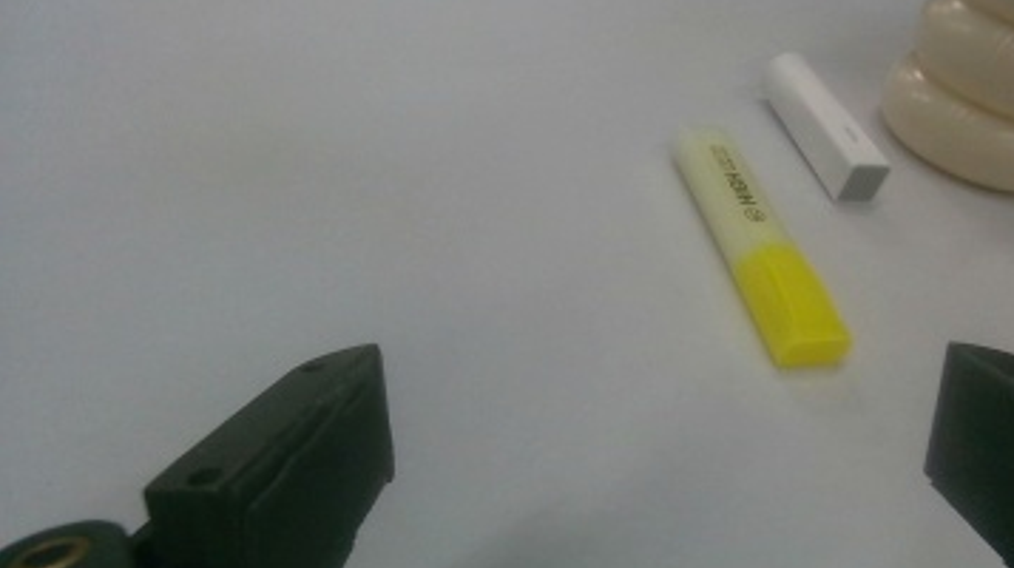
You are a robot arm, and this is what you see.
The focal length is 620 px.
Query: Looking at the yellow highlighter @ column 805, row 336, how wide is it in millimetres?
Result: 22
